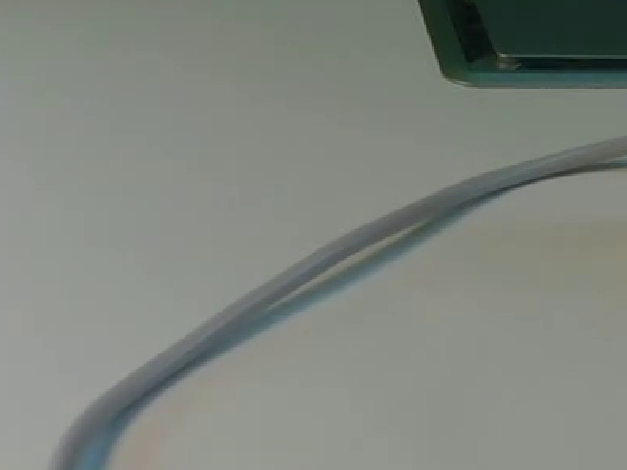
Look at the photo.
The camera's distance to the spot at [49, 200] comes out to 443 millimeters.
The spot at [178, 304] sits 395 millimeters from the camera.
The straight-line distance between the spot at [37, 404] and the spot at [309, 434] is 67 millimeters.
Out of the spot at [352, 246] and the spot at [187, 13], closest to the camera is the spot at [352, 246].
